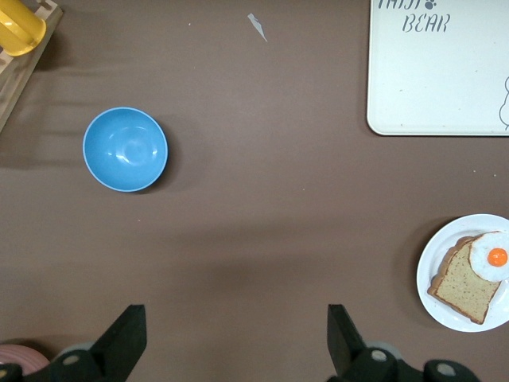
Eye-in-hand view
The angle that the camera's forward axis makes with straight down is 5 degrees.
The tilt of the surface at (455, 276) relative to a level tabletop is 5 degrees.
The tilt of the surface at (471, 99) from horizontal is 0 degrees.
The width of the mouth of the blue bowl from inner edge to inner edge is 11.7 cm.
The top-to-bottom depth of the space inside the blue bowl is 4.2 cm.
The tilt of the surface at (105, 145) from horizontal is 44 degrees.
